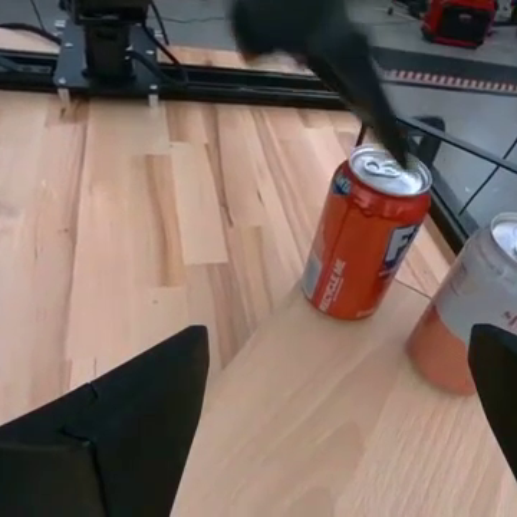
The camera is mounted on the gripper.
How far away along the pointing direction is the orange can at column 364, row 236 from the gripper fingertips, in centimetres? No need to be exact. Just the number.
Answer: 19
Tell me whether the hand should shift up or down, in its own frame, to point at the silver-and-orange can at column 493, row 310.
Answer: down
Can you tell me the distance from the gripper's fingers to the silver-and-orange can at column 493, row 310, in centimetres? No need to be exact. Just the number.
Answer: 19
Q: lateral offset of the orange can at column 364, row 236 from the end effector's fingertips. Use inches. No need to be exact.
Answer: 1 to the right
